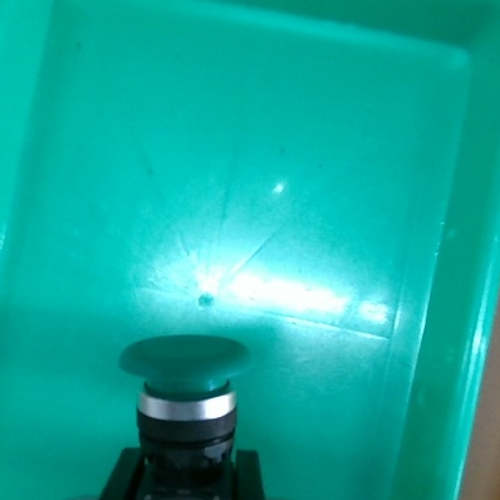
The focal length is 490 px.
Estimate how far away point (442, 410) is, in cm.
21.7
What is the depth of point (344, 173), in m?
0.24
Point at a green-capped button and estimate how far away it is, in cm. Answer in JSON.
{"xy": [185, 362], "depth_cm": 14.3}
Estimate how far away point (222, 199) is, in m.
0.24
